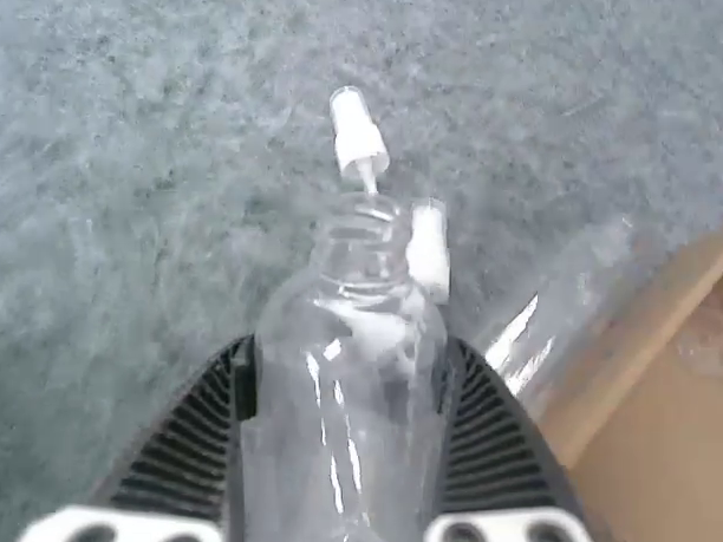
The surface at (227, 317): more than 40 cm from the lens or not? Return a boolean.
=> false
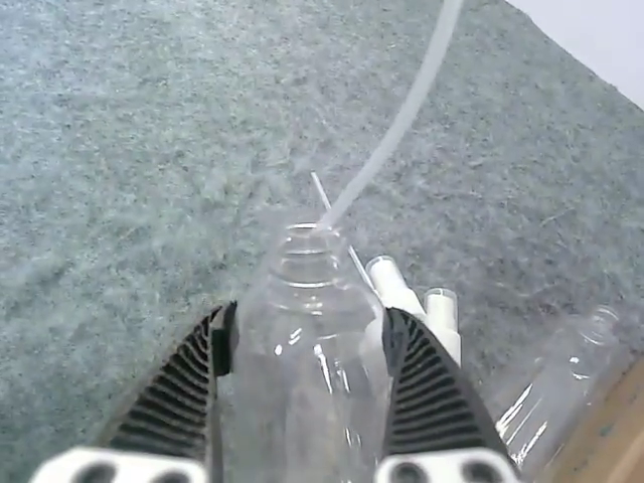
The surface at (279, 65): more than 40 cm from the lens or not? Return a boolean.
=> false
